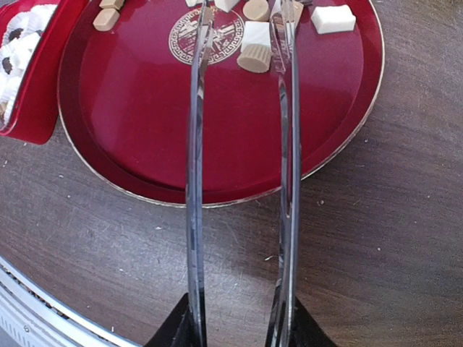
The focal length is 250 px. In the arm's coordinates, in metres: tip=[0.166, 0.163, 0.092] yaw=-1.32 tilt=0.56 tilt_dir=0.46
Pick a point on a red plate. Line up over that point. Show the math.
Red plate: at (124, 86)
Spot straight below the gripper: (253, 259)
Offset right in the picture ≈ -0.112 m
Offset up in the picture ≈ 0.148 m
Picture right, in the arm's axes = (cos(yaw), sin(yaw)) = (cos(-1.32), sin(-1.32)) = (0.248, -0.969)
Picture up, in the arm's axes = (-sin(yaw), cos(yaw)) = (0.969, 0.248)
Move = offset right × picture right + offset up × picture up = -0.112 × (0.248, -0.969) + 0.148 × (0.969, 0.248) = (0.116, 0.145) m
Target = tip + move = (0.166, 0.163) + (0.116, 0.145) = (0.282, 0.308) m
Length of the move = √(0.116² + 0.145²) = 0.186 m
Lined up already (within 0.02 m)? 0.186 ≥ 0.02, so no
